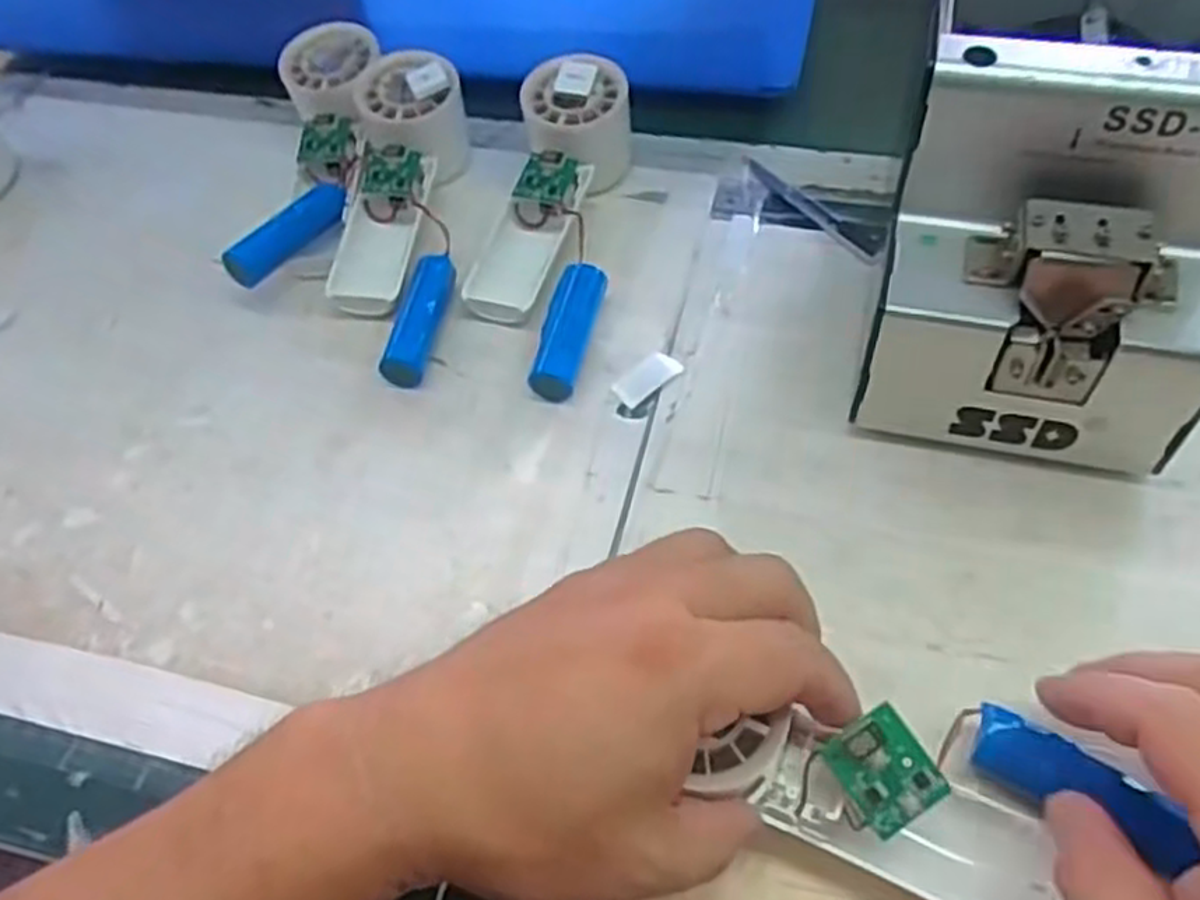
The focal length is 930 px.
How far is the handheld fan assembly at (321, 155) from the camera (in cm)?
50.8
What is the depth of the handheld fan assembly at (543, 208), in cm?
46.8
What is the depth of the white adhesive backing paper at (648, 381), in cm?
44.1
